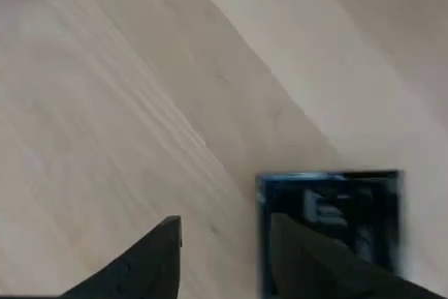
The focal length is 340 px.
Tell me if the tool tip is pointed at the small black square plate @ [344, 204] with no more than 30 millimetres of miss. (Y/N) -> N
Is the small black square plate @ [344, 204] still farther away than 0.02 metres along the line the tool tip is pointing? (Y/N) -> Y
